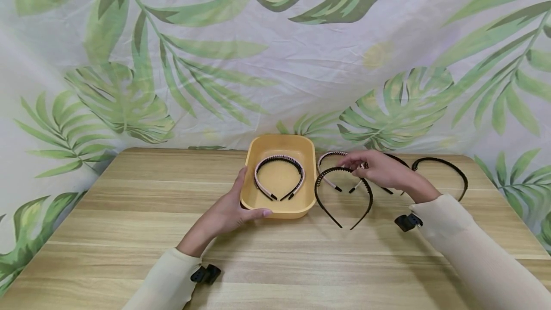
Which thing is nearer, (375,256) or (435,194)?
(435,194)

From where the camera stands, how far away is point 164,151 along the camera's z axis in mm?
598

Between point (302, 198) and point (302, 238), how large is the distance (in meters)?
0.096

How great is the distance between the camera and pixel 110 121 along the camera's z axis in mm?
491

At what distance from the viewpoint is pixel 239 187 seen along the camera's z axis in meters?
0.423

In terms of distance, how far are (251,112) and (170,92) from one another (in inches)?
6.62

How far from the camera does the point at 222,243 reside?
0.422m

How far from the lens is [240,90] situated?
439 mm

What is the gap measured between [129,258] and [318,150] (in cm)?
49.6

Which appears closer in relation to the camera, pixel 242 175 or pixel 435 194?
pixel 435 194

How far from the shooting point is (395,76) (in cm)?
42.5

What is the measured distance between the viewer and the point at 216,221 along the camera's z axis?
1.152ft

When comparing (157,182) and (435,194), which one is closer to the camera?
(435,194)

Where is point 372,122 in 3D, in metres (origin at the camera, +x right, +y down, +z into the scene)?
(0.213, -0.088, 0.512)

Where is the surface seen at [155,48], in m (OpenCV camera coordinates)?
(-0.230, -0.210, 0.369)

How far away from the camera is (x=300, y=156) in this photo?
0.574 m

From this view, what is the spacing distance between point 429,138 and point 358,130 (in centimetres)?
19.5

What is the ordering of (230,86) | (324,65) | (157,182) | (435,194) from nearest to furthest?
(435,194)
(324,65)
(230,86)
(157,182)

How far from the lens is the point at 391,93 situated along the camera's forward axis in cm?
45.7

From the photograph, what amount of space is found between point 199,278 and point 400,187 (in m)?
0.362

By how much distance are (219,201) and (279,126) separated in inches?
9.67

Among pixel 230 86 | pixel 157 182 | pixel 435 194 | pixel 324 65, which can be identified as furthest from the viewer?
pixel 157 182

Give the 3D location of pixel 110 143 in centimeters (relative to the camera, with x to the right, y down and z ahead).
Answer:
(-51.2, -4.0, 61.2)
